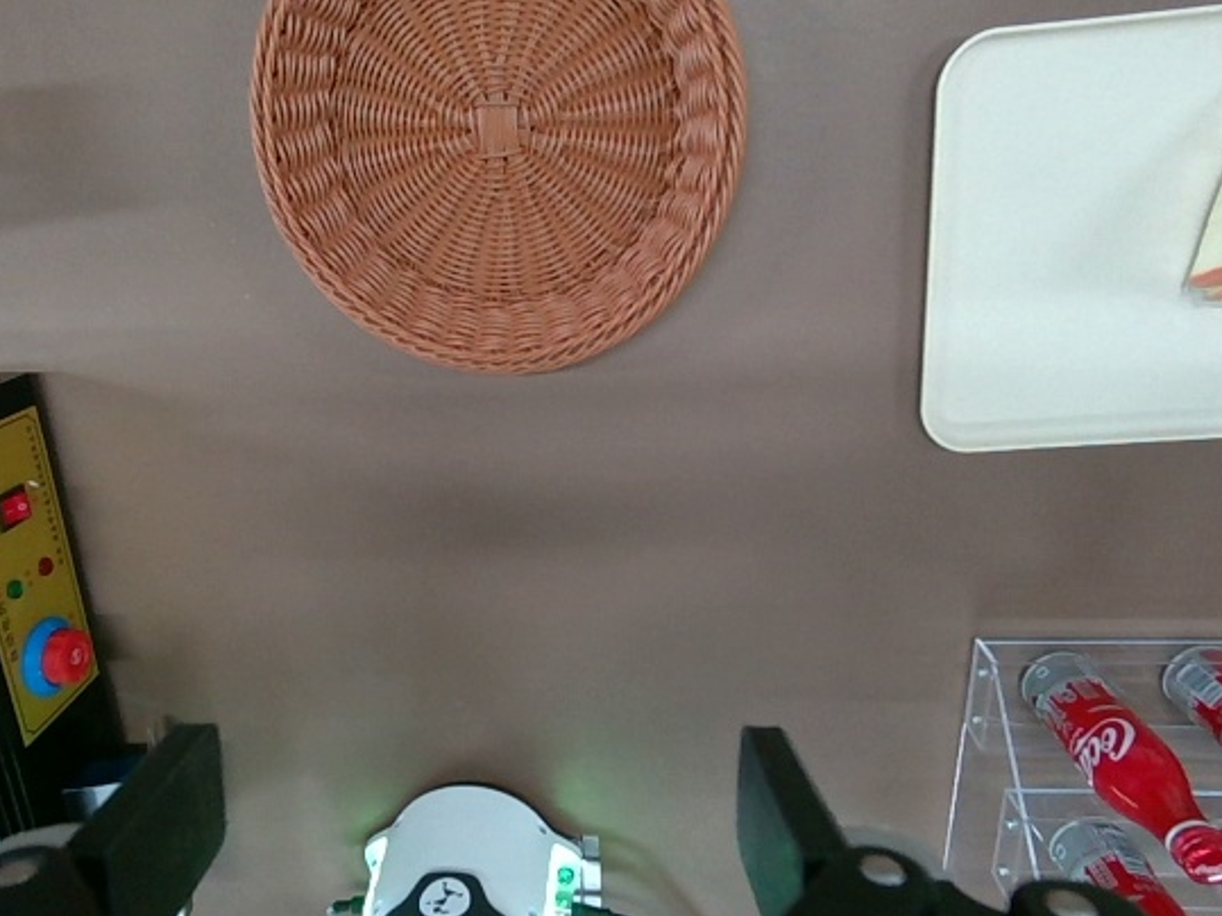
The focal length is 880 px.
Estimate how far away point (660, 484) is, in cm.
63.5
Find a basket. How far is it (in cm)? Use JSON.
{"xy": [499, 128], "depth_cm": 55.1}
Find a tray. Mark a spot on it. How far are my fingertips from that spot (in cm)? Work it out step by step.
Where the fingertips would meet: pixel (487, 740), depth ≈ 16.3 cm
Tray: pixel (1068, 246), depth ≈ 55.7 cm
Forward = object depth - fingertip depth = 55.7 - 16.3 = 39.4 cm
Right of the fingertips ≈ 34.2 cm
Down from the fingertips ≈ -18.8 cm
Straight-line distance = √(forward² + right² + down²) = √(39.4² + 34.2² + (-18.8)²) = 55.5 cm
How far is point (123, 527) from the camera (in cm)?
68.5
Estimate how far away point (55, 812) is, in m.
0.67
